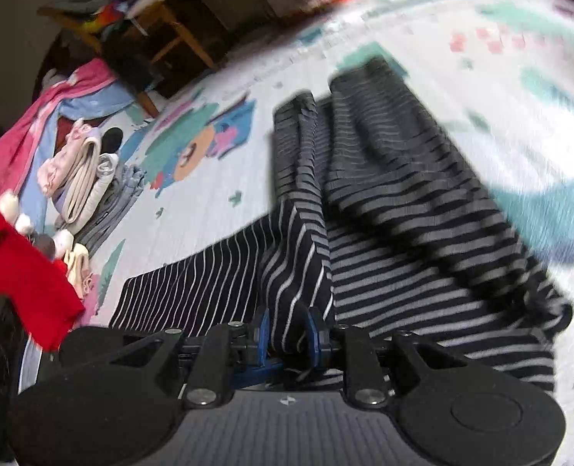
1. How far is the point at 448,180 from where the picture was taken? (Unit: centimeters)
20.1cm
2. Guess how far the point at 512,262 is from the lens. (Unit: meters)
0.140m
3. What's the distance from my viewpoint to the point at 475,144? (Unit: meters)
0.213m
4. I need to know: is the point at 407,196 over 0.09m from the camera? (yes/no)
yes
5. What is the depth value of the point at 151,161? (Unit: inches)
28.5in
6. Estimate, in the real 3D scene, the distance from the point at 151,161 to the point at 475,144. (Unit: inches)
29.8in
